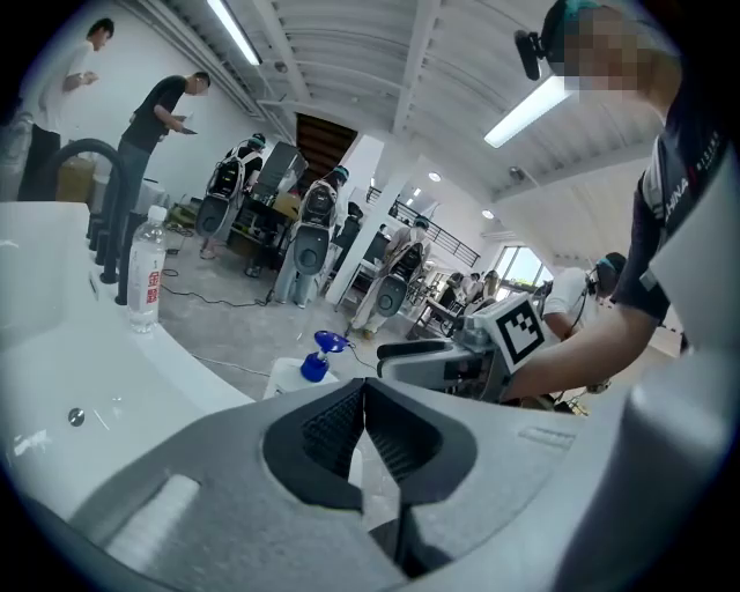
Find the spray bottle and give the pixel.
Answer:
(313,362)

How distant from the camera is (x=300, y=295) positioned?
1913 millimetres

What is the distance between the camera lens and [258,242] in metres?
2.155

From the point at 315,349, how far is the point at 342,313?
1.059m

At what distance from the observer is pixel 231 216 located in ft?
5.211

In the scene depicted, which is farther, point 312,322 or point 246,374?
point 312,322

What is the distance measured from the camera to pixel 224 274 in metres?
1.619

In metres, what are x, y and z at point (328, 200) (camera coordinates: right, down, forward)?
(-0.330, -0.822, 1.430)

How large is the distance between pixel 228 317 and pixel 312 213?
111.5 cm

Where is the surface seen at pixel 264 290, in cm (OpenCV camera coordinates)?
(-115.4, -2.4, 181.8)

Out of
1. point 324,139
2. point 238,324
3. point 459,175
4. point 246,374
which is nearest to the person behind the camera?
point 246,374

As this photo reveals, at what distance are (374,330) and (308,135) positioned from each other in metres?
3.973

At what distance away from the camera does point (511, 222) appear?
239.9cm

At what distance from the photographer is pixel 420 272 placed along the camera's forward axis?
1.885m

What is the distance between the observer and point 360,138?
2325mm

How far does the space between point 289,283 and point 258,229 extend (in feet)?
4.406

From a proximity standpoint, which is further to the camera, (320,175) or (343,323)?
(320,175)

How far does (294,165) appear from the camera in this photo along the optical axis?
2.564 meters
